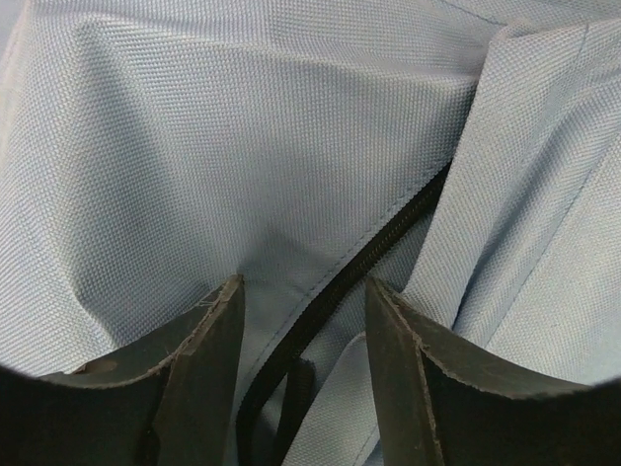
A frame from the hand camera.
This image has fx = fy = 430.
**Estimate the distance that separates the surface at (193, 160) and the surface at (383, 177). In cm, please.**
Looks like 6.2 cm.

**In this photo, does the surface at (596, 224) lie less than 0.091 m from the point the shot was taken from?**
Nope

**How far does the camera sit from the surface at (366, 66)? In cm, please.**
Looks like 12.8 cm.

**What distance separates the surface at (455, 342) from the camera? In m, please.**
About 0.091 m.

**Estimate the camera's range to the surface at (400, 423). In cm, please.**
About 9.6 cm.

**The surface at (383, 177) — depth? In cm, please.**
Estimated at 14.0 cm.

